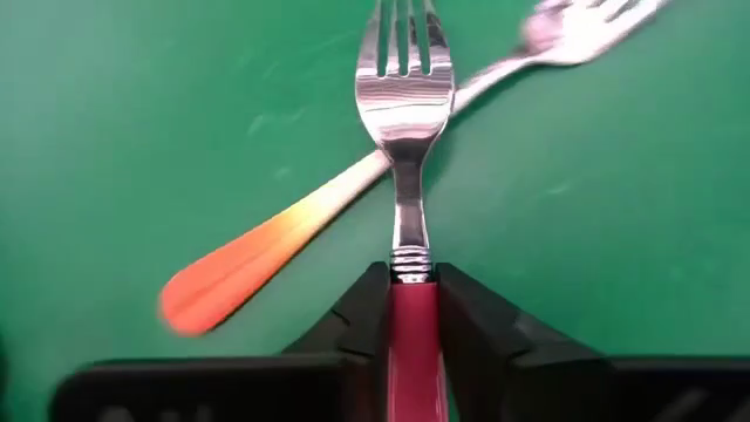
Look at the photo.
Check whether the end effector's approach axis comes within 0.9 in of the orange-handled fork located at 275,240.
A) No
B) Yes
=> A
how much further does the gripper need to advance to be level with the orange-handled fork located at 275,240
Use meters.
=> 0.010 m
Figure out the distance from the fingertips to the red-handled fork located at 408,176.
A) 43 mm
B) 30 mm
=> B
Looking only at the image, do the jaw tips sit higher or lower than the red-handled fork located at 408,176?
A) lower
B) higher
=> A
